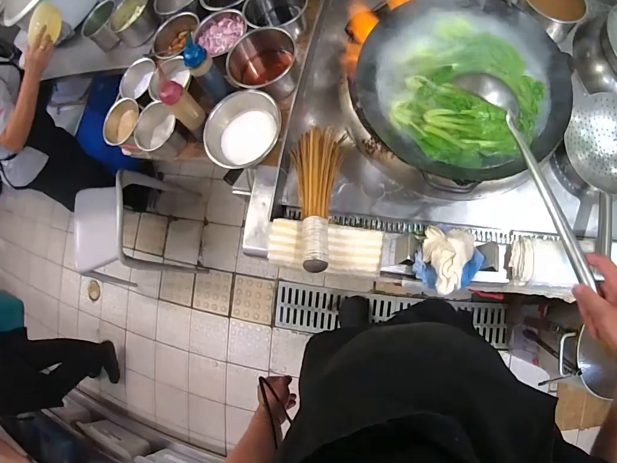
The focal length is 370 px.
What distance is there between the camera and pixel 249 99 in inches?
29.55

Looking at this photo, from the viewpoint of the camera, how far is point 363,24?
0.648m

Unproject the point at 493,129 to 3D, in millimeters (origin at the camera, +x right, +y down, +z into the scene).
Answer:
(352, -199, 628)

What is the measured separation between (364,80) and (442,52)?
0.184 m

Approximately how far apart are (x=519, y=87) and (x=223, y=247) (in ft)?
4.473

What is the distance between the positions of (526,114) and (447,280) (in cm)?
37.6

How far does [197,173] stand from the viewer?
1675 millimetres

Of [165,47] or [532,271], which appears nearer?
[532,271]

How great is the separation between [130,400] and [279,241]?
1575 millimetres

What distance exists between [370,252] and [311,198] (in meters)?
0.155

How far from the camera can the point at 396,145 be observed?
65.1cm

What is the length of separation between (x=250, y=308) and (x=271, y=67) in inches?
41.89

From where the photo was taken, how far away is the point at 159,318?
1670 mm

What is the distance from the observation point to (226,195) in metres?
1.643

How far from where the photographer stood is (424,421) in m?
0.237

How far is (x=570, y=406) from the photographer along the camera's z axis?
45.96 inches

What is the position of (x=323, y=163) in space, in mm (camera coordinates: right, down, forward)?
(29, -137, 742)

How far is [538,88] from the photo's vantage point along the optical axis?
610mm

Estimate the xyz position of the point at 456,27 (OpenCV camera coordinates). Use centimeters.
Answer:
(29.6, -43.9, 65.5)
